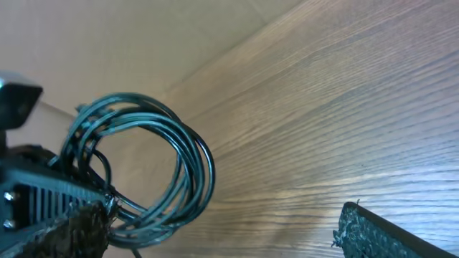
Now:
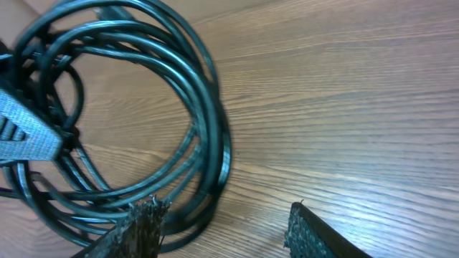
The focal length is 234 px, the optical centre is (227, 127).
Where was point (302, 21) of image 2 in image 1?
[284, 41]
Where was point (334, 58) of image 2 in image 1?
[324, 64]
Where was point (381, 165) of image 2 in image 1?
[405, 153]
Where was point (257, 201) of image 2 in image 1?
[298, 224]
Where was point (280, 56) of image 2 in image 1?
[275, 80]
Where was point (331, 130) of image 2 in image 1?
[344, 132]
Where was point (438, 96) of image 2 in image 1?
[436, 65]
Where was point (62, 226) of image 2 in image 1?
moved
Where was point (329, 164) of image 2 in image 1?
[354, 167]
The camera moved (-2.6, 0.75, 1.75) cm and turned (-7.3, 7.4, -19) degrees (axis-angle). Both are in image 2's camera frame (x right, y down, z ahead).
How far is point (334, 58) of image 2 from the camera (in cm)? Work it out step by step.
Same point in image 1: (324, 64)
Lens distortion: small
Corrected for the turn = (324, 64) rotated by (7.3, -7.4, 19) degrees = (313, 66)
Parallax in x = 313 - 334 = -21 px
Pixels from centre = 313 - 227 = 86 px
Depth = (focal length * move right - pixels from centre * move ahead) / parallax = (234 * (-2.6) - 86 * 1.75) / (-21) = (-608.4 - 150.5) / (-21) = -758.9 / (-21) = 36.1 cm
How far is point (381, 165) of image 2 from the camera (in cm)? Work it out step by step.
Same point in image 1: (405, 153)
Lens distortion: small
Corrected for the turn = (405, 153) rotated by (7.3, -7.4, 19) degrees = (348, 169)
Parallax in x = 348 - 381 = -33 px
Pixels from centre = 348 - 227 = 121 px
Depth = (focal length * move right - pixels from centre * move ahead) / parallax = (234 * (-2.6) - 121 * 1.75) / (-33) = (-608.4 - 211.75) / (-33) = -820.15 / (-33) = 24.9 cm
